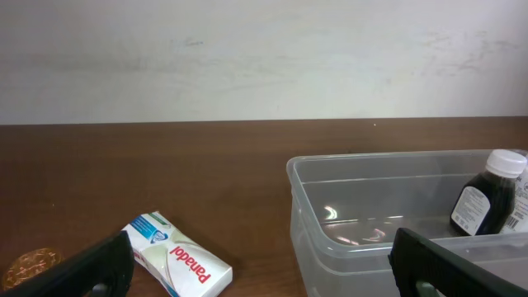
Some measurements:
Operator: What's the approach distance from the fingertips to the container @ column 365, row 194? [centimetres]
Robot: about 19.9 cm
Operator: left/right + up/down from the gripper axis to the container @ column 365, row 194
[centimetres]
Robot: 12.4 cm right; 12.2 cm down
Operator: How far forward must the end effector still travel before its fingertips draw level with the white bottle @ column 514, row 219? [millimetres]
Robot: about 163 mm
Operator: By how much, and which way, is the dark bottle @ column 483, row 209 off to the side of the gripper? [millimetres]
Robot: 248 mm right
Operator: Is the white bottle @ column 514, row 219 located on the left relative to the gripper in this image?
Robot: no
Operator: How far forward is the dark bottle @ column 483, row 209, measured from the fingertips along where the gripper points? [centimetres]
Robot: about 17.0 cm
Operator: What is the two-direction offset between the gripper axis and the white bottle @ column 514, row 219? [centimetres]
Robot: 28.1 cm right; 13.1 cm down
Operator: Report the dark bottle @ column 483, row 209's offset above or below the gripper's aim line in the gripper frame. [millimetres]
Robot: 122 mm down
